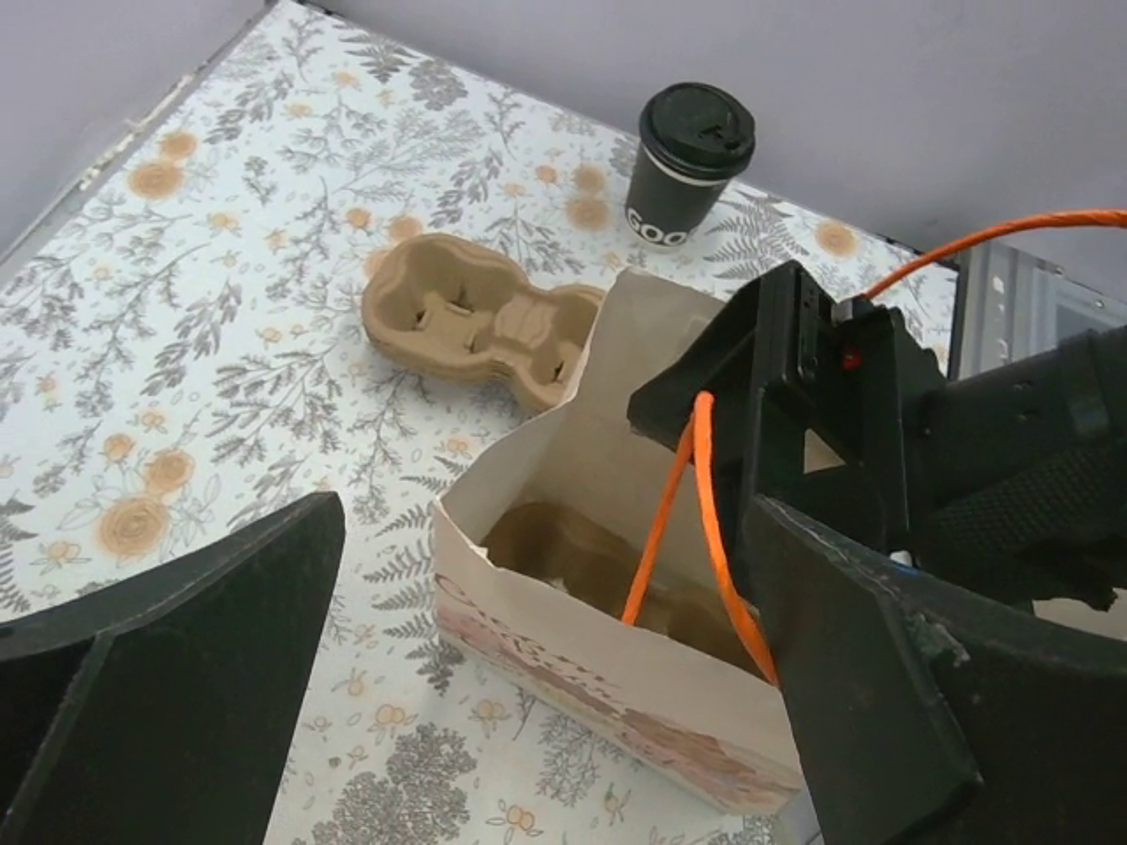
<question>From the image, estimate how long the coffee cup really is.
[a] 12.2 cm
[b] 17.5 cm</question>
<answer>[a] 12.2 cm</answer>
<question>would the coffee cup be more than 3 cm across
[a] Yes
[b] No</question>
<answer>[a] Yes</answer>
